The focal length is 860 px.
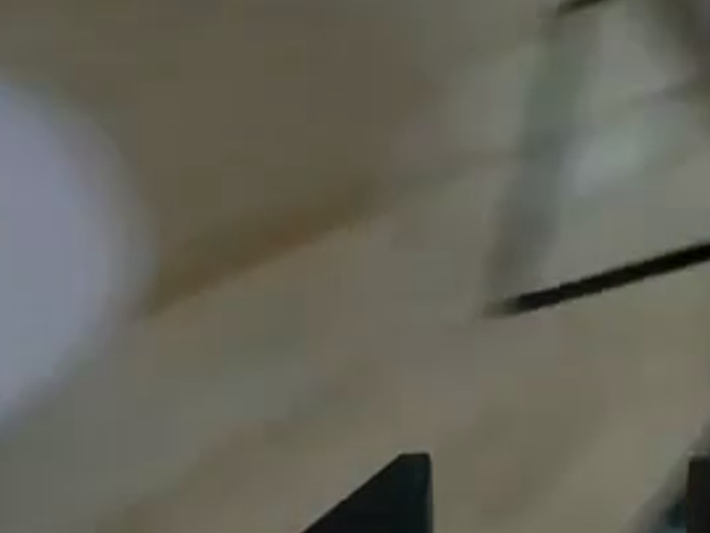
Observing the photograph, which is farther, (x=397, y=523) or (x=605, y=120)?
(x=605, y=120)

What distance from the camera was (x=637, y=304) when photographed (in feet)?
1.478

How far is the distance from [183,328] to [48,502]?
6.5 cm

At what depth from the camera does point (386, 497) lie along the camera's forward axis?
8.9 centimetres

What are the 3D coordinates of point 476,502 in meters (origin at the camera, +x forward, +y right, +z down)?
(0.339, 0.050, 0.096)

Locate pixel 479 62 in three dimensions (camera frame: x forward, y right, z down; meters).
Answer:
(0.405, 0.059, -0.095)

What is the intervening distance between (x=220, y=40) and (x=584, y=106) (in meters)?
0.223

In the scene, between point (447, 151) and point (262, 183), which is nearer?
point (262, 183)

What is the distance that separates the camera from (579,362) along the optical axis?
0.404 m

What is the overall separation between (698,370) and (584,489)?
0.460ft

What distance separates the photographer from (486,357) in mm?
362

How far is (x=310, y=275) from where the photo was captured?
31.2cm

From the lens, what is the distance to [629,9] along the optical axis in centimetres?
51.4

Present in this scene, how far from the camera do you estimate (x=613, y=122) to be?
1.560 ft

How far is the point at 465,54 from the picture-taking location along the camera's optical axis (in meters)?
0.399

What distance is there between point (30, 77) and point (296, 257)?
9.8 cm

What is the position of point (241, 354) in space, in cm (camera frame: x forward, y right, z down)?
(28.6, -3.6, 2.9)

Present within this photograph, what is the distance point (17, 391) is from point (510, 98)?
26.6 cm

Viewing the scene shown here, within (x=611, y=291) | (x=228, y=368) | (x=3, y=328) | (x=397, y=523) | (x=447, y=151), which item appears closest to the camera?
(x=397, y=523)

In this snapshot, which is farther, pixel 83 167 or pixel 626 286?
pixel 626 286

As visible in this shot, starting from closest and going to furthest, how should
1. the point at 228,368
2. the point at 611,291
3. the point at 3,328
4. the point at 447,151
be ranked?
1. the point at 3,328
2. the point at 228,368
3. the point at 447,151
4. the point at 611,291

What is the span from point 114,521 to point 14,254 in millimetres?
78

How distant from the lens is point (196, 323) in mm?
279
